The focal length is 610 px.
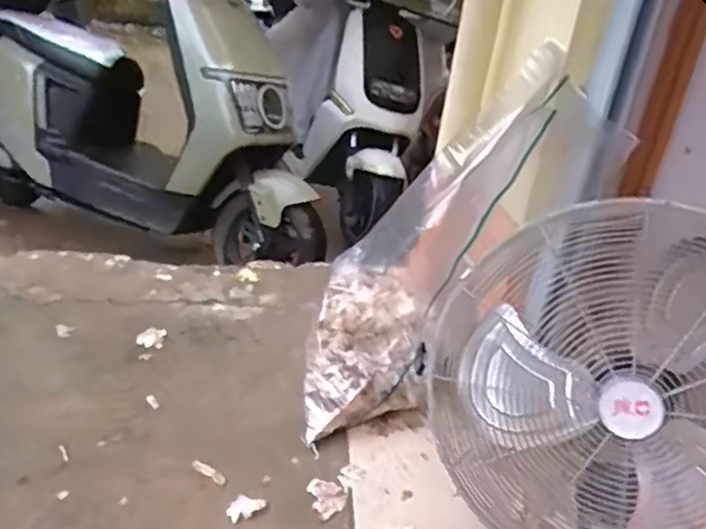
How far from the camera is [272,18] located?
2.263 metres

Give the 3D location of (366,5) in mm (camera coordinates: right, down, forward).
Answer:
(53, -988, 2312)

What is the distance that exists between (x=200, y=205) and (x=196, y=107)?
30.0 cm

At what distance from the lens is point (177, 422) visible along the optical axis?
1.090 metres

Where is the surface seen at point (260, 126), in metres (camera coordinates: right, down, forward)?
(-0.280, -0.419, 1.838)

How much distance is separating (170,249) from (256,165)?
16.22 inches

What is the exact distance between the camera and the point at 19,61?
75.98 inches

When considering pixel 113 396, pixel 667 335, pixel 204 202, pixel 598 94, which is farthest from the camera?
pixel 204 202

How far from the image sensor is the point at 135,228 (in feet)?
6.384

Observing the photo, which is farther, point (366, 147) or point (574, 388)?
point (366, 147)

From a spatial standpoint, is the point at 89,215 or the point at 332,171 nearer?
the point at 89,215

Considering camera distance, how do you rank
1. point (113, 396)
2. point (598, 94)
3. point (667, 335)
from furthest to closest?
1. point (113, 396)
2. point (598, 94)
3. point (667, 335)

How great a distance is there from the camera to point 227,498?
95.4 centimetres

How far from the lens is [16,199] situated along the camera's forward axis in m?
2.296

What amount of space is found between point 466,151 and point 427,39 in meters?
1.562

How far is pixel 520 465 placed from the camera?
981 millimetres

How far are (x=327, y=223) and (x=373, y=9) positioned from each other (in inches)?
33.20

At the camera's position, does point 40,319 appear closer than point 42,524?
No

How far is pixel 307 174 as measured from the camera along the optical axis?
2385 mm

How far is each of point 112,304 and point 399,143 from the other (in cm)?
127.4

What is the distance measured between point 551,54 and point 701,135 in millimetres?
766

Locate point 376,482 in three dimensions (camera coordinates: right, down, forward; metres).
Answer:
(0.039, 0.361, 1.001)

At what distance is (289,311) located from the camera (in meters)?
1.410
